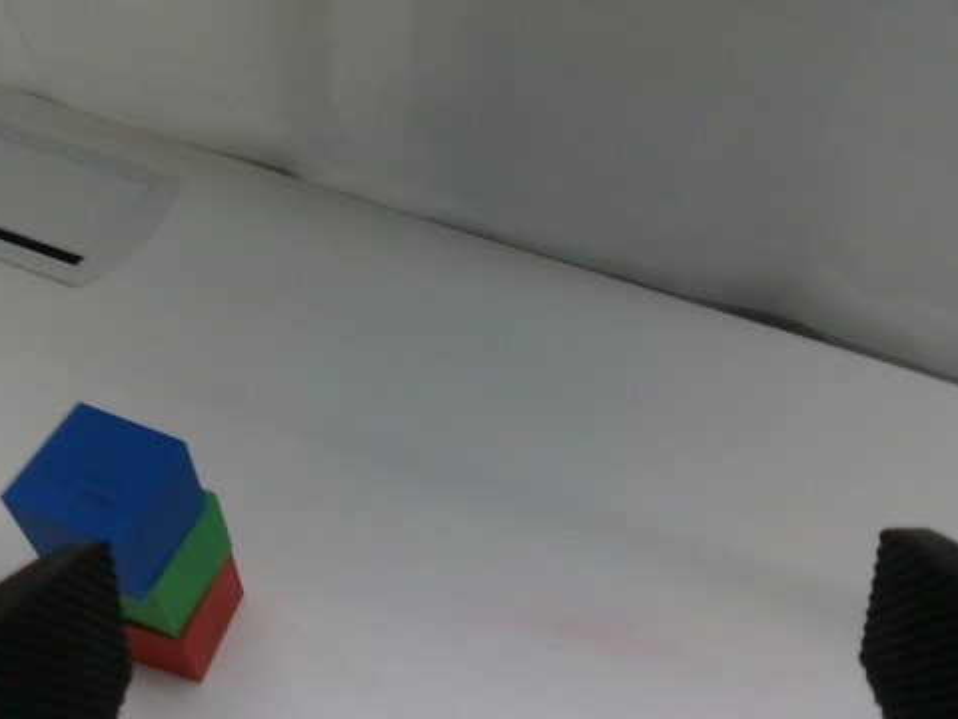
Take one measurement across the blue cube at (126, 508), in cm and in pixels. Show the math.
Actual size ≈ 6.6 cm
Edges: (40, 450), (179, 544)
Size in the image = √((179 − 40)² + (544 − 450)²) = 168 px
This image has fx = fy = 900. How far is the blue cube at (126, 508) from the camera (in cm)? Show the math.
Distance from the camera = focal length × actual size ÷ size in the image = 900 × 6.6 ÷ 168 = 35.4 cm
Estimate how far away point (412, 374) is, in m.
0.58
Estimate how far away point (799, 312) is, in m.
0.64
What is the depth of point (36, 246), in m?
0.63
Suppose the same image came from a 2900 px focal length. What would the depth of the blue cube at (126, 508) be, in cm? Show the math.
Distance from the camera = focal length × actual size ÷ size in the image = 2900 × 6.6 ÷ 168 = 113.9 cm
